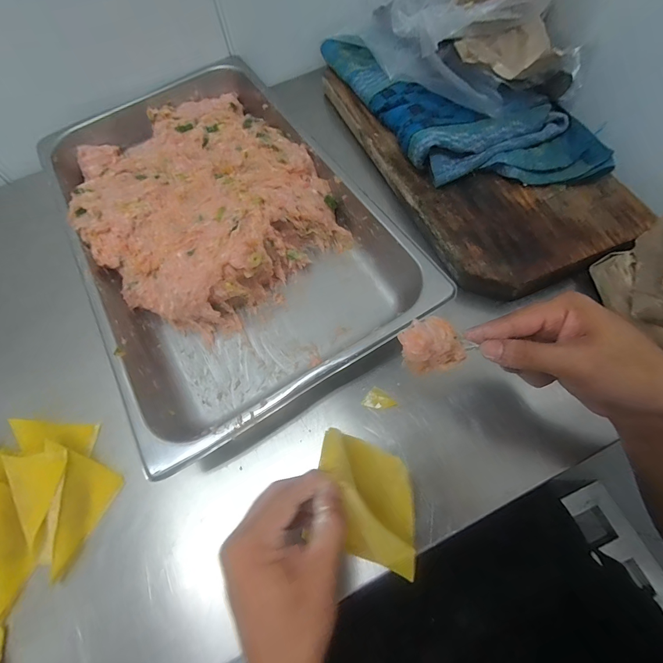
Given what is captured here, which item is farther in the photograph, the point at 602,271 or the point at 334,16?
the point at 334,16

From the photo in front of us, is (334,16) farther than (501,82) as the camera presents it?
Yes

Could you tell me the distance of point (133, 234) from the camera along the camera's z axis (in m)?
0.392

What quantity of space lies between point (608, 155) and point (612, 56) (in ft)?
0.882

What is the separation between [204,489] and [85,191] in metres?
0.365

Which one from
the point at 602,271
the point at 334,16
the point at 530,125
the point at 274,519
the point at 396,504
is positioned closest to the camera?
the point at 274,519

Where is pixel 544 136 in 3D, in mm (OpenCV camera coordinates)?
(254, -233, 410)

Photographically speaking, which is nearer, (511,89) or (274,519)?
(274,519)

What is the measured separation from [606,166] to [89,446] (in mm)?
630

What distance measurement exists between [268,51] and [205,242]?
46.6cm

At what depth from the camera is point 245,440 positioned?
14.98 inches

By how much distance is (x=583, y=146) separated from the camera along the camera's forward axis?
15.74 inches

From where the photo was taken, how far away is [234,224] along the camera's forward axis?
0.378 meters

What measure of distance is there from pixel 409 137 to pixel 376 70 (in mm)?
162

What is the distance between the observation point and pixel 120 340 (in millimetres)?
346

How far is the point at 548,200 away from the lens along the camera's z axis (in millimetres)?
398

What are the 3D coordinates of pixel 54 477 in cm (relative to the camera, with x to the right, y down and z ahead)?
(-26.2, 13.9, 32.5)

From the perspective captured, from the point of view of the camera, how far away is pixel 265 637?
7.78 inches

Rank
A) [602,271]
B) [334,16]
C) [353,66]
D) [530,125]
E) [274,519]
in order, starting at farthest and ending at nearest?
[334,16]
[353,66]
[530,125]
[602,271]
[274,519]

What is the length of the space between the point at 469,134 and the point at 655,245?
0.737 feet

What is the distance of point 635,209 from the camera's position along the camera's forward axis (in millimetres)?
387

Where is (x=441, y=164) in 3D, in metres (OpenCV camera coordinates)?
(0.131, -0.198, 0.407)

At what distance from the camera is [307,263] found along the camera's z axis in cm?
41.7
